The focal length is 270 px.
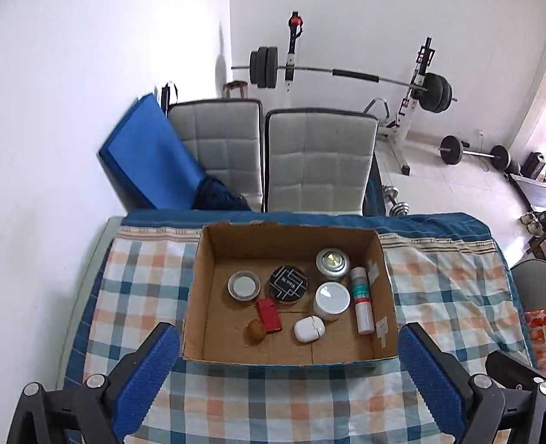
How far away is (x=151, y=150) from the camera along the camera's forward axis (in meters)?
0.765

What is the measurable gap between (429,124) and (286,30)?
1.561 metres

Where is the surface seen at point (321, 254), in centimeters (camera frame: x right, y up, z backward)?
(9.3, -6.2, -50.5)

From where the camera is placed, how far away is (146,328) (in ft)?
1.462

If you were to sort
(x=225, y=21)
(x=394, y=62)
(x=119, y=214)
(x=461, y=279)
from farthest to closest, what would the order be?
(x=394, y=62) → (x=225, y=21) → (x=119, y=214) → (x=461, y=279)

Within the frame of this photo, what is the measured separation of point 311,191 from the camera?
1004mm

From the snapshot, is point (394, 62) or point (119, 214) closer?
point (119, 214)

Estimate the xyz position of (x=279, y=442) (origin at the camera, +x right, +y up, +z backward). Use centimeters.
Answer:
(0.6, -35.3, -32.5)

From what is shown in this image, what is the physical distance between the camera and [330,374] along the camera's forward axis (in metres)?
0.403

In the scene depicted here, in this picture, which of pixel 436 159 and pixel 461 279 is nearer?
pixel 461 279

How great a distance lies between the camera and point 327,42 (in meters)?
1.706

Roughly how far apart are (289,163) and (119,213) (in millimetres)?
584

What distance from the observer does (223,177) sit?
1070mm

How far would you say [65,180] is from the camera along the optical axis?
478 millimetres

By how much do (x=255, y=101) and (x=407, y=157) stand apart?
5.661 ft

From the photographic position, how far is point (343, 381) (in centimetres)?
39.3

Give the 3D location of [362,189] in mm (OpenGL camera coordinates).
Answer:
(344, 130, -992)

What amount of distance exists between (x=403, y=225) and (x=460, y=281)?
0.202 meters

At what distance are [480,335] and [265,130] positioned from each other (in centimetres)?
84.5

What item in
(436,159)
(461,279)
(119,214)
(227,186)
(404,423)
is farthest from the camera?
(436,159)

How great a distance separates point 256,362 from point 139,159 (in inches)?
25.32

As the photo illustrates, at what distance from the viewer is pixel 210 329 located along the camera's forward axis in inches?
17.87

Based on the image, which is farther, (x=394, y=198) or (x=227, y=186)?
(x=394, y=198)
